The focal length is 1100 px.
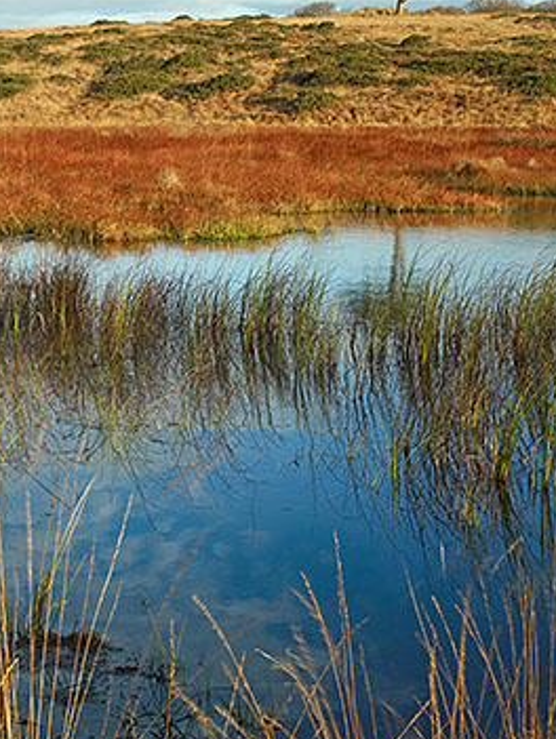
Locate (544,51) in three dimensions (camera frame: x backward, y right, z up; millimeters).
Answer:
(-42304, 10024, 12016)

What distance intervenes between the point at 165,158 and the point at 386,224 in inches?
232

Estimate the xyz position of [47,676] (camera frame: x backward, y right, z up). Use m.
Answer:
(-3.75, -0.80, -1.06)

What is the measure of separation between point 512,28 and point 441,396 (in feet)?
150

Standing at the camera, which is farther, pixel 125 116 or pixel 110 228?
pixel 125 116

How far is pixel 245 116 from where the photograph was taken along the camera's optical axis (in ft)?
117

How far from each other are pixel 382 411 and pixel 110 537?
2.66 meters

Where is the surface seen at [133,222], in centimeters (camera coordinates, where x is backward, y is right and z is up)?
(-1503, -199, 203)

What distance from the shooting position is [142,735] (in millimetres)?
3396

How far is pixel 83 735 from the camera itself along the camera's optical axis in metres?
3.41

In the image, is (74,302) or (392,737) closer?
(392,737)

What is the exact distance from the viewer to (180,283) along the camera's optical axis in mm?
10076

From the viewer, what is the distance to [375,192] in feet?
59.9

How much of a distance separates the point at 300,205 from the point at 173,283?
7.48m

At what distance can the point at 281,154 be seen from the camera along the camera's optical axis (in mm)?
21836

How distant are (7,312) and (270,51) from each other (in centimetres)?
3710

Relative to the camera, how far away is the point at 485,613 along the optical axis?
444cm

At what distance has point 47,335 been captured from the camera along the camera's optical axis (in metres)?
8.97

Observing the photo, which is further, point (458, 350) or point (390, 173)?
point (390, 173)

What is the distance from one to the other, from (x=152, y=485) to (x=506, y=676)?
8.17 ft

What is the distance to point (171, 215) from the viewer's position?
50.9 feet

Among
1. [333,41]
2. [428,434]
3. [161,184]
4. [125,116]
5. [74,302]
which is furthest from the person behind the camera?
[333,41]

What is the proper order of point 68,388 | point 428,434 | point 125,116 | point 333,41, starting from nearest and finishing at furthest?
point 428,434, point 68,388, point 125,116, point 333,41
